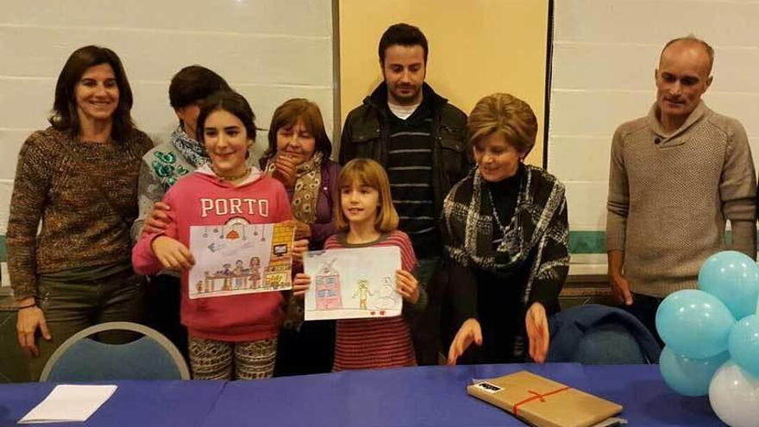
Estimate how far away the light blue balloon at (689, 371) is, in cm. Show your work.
Edges: (659, 359), (728, 359)
True span ≈ 19.3 cm
Span in pixels = 728 - 659 = 69 px
Focal length ≈ 590 px
Depth = focal length × true span / span in pixels = 590 × 19.3 / 69 = 165.0 cm
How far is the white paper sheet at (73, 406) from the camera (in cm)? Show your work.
Edges: (18, 423), (117, 386)
True span ≈ 30.6 cm
Span in pixels = √((117 - 18)² + (423 - 386)²) = 106 px
Depth = focal length × true span / span in pixels = 590 × 30.6 / 106 = 170.3 cm
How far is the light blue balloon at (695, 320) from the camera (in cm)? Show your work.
Edges: (655, 321), (735, 321)
True span ≈ 21.7 cm
Span in pixels = 735 - 655 = 80 px
Depth = focal length × true span / span in pixels = 590 × 21.7 / 80 = 160.0 cm
